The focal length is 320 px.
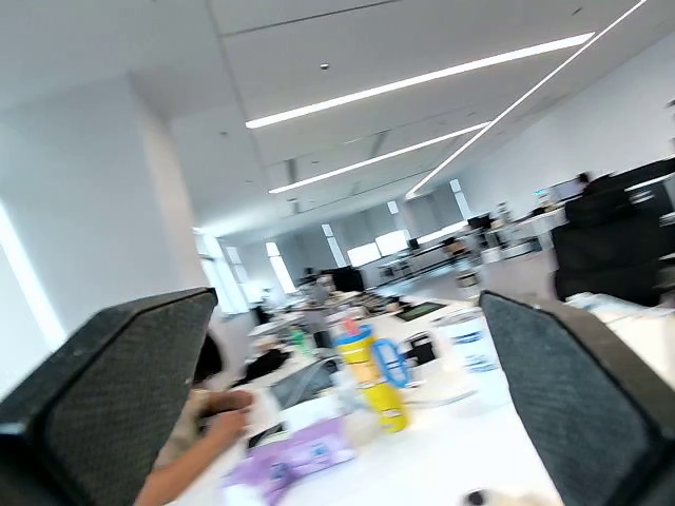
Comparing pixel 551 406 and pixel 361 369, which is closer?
pixel 551 406

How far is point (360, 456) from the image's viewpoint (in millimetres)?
580

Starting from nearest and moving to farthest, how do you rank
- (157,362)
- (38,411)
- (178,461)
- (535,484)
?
(38,411)
(157,362)
(535,484)
(178,461)

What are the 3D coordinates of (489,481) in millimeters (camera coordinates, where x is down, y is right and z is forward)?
(266, 189, 415)

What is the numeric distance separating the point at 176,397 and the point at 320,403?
60.1 centimetres

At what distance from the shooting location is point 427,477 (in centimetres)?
46.6

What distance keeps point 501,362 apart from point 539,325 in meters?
0.021

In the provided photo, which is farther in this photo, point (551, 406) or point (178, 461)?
point (178, 461)

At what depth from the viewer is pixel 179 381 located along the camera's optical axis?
75 millimetres

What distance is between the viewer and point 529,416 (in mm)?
72

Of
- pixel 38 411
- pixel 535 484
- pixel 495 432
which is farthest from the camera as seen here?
pixel 495 432

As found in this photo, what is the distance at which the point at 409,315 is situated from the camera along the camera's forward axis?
1487mm

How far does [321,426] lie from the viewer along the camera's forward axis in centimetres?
60.4

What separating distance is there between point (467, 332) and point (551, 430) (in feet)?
1.765

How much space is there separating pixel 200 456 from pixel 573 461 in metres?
0.894

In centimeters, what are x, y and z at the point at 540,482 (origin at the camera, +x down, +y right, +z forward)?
(24.9, 23.7, 38.5)

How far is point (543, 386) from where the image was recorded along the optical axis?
66 mm

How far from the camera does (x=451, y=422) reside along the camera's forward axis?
0.577 m

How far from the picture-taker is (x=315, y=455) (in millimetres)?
583

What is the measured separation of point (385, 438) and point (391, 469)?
0.307ft

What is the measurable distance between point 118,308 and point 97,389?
1.8 cm

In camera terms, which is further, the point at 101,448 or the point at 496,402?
the point at 496,402

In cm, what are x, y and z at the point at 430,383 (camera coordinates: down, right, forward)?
(25.4, 20.5, 75.6)
